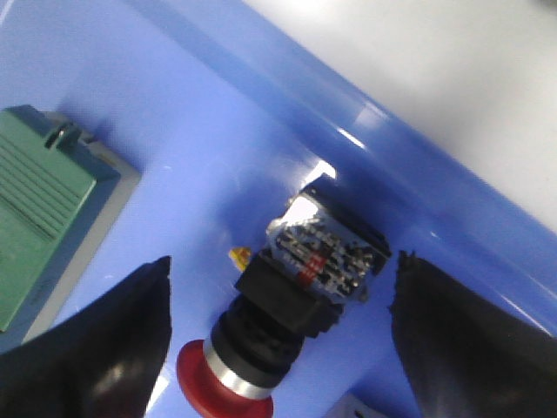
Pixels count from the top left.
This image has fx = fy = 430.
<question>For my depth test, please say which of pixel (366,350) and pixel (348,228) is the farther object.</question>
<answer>Pixel (366,350).</answer>
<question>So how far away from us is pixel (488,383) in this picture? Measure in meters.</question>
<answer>0.076 m.</answer>
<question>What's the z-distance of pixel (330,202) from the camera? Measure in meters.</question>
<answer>0.143 m.</answer>
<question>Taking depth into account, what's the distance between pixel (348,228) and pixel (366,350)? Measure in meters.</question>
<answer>0.059 m.</answer>
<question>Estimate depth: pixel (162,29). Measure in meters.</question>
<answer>0.164 m.</answer>
